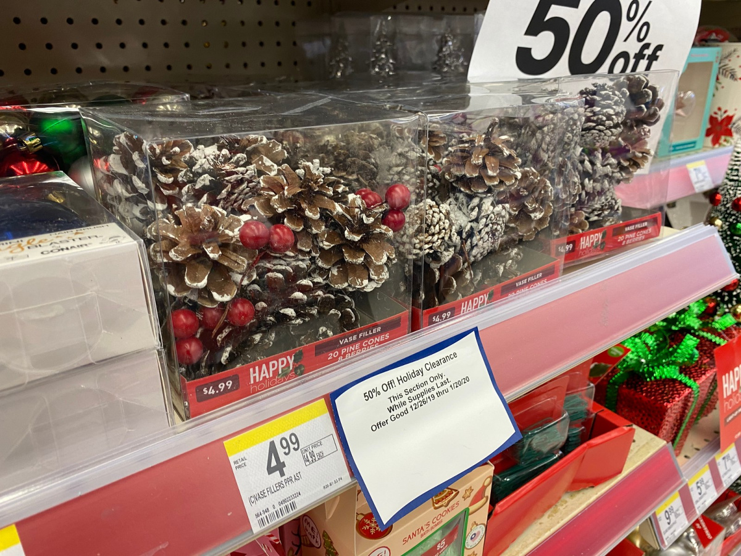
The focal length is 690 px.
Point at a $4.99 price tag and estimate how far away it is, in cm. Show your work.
Position in the image: (286, 464)
Edge pixels: (245, 503), (331, 423)
Size in the image = √((331 − 245)² + (503 − 423)²) = 117 px
True size ≈ 6.2 cm
Distance = focal length × true size ÷ size in the image = 690 × 6.2 ÷ 117 = 36.6 cm
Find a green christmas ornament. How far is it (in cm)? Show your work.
Position in the image: (60, 136)
Edge pixels: (42, 113), (79, 157)
Size in the image = √((79 − 42)² + (157 − 113)²) = 57 px
True size ≈ 3.8 cm
Distance = focal length × true size ÷ size in the image = 690 × 3.8 ÷ 57 = 46.0 cm
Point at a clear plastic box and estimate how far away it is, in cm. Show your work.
Position in the image: (263, 231)
Edge pixels: (83, 110), (406, 332)
Size in the image = √((406 − 83)² + (332 − 110)²) = 392 px
True size ≈ 23.3 cm
Distance = focal length × true size ÷ size in the image = 690 × 23.3 ÷ 392 = 41.0 cm
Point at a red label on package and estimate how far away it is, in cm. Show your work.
Position in the image: (286, 366)
Edge pixels: (186, 400), (407, 322)
Size in the image = √((407 − 186)² + (400 − 322)²) = 234 px
True size ≈ 14.1 cm
Distance = focal length × true size ÷ size in the image = 690 × 14.1 ÷ 234 = 41.6 cm
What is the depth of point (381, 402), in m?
0.403
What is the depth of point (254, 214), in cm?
39.6
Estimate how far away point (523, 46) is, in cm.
60.9
